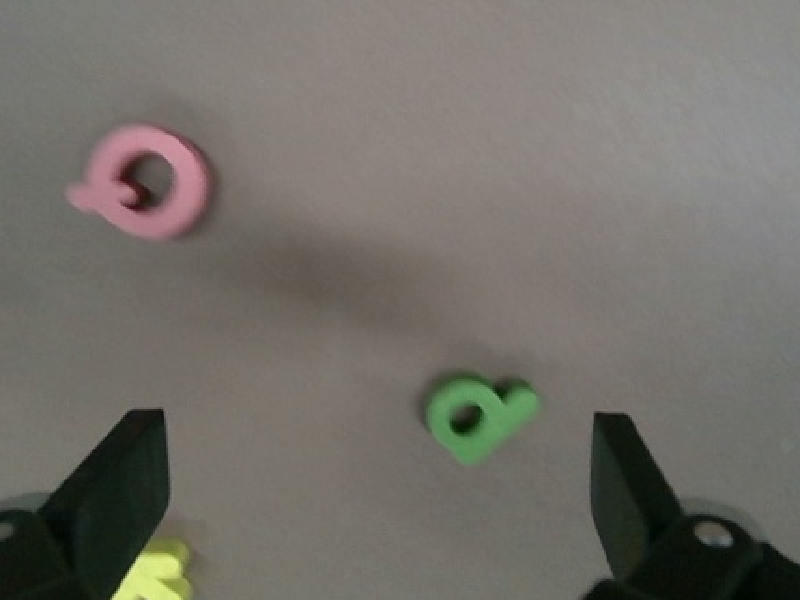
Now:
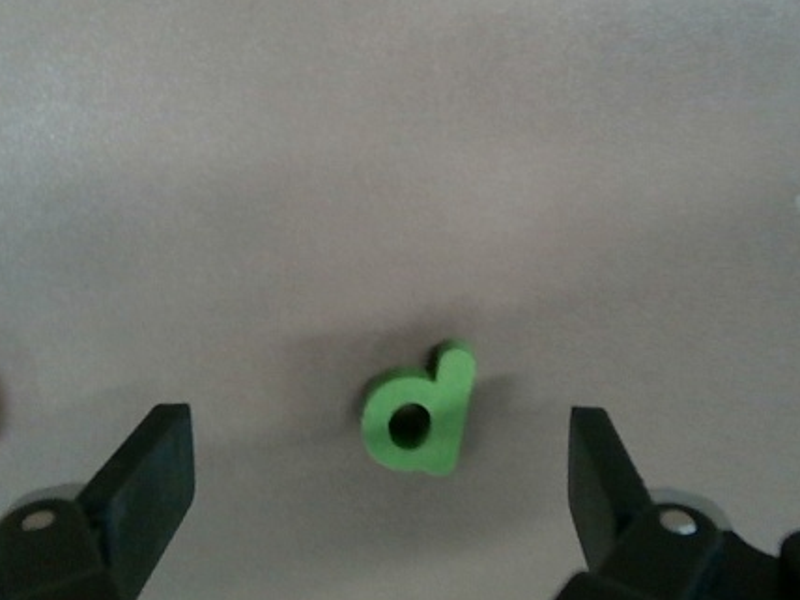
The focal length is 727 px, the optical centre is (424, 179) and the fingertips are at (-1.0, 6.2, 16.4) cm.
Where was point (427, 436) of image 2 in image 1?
[478, 430]
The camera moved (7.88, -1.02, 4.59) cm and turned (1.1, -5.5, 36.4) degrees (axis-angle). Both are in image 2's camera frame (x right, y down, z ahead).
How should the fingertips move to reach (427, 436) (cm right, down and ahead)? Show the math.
Same point in image 1: (478, 430)
Lens distortion: small
Corrected for the turn = (478, 430) rotated by (-1.1, 5.5, -36.4) degrees = (692, 345)
Parallax in x = 692 - 427 = 265 px
Pixels from centre = 692 - 424 = 268 px
Depth = (focal length * move right - pixels from centre * move ahead) / parallax = (727 * 7.88 - 268 * 4.59) / 265 = (5728.76 - 1230.12) / 265 = 4498.64 / 265 = 17.0 cm
Right of the camera = (x - centre x) * depth / focal length = (427 - 424) * 17.0 / 727 = 0.1 cm
Down from the camera = (y - centre y) * depth / focal length = (436 - 179) * 17.0 / 727 = 6.0 cm
Offset = (right, down, depth) - fingertips = (0.1, 6.0, 17.0) - (-1.0, 6.2, 16.4) = (1.1, -0.2, 0.6) cm
Is that point where the fingertips would close? maybe
